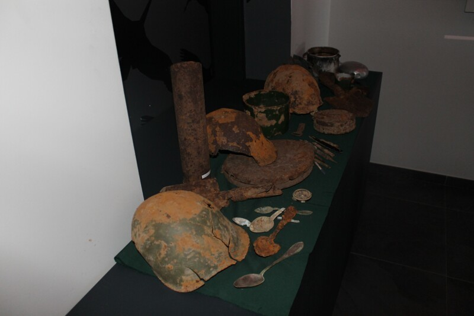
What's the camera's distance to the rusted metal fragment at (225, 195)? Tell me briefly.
From the lens, the rusted metal fragment at (225, 195) is about 154.2 cm away.

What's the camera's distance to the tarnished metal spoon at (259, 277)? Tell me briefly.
From the lens, the tarnished metal spoon at (259, 277) is about 133.9 cm away.

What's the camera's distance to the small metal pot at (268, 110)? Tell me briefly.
From the lens, the small metal pot at (268, 110) is about 185.2 cm away.

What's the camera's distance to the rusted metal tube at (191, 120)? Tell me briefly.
From the lens, the rusted metal tube at (191, 120) is about 152.3 cm away.

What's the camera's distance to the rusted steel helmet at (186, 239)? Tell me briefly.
From the lens, the rusted steel helmet at (186, 239) is about 127.4 cm away.

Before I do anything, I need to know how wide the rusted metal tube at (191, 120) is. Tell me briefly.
To fit around the rusted metal tube at (191, 120), the fingers should spread 7.6 cm.

